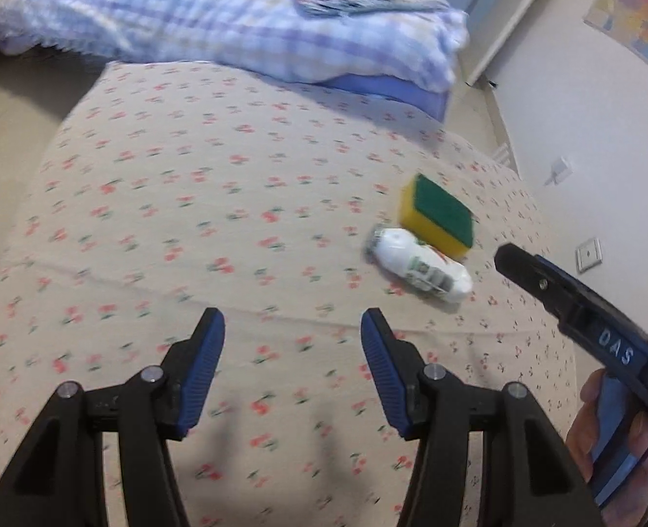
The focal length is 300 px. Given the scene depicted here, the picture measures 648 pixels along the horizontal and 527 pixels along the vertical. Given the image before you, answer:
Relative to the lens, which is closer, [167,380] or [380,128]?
[167,380]

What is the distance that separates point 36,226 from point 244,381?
0.752ft

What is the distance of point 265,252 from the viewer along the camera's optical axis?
240mm

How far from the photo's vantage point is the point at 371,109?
14.66 inches

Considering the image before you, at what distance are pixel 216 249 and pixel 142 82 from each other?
0.847 feet

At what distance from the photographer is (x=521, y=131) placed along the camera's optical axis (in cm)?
115.2

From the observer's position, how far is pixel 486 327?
29.7 cm

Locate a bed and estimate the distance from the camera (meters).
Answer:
(217, 16), 0.300 meters

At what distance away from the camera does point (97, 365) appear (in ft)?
0.513

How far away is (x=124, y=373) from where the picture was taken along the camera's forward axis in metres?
0.163

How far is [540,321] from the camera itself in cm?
34.5

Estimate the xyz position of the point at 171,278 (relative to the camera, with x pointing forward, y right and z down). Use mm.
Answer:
(203, -113, 13)

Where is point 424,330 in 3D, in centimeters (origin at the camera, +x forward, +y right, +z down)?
(26.4, 9.4, 6.3)

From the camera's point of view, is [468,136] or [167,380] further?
[468,136]

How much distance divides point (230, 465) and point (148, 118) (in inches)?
12.94

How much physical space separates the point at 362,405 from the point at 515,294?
0.266 meters

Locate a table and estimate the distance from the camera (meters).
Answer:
(217,187), 0.248 meters

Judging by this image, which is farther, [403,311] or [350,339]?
[403,311]

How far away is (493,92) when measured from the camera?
153.6 cm
